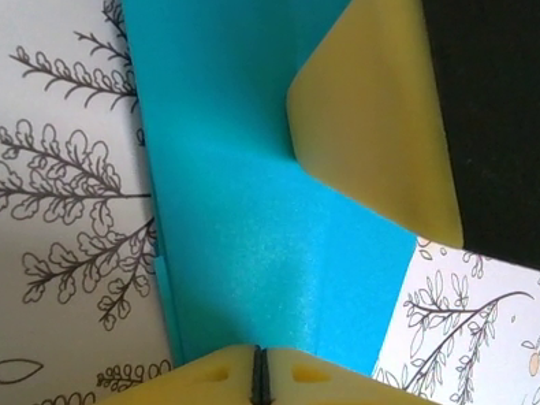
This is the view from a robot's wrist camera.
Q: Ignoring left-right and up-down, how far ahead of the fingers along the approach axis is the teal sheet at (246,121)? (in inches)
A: 1.0
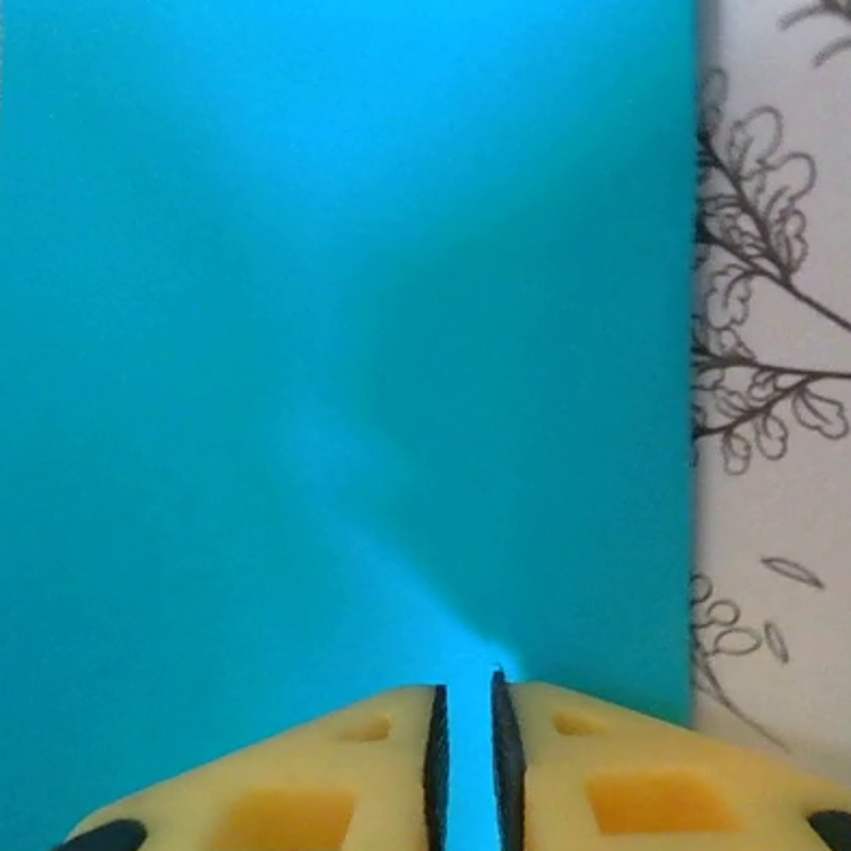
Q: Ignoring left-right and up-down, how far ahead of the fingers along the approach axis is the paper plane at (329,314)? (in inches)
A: 0.7
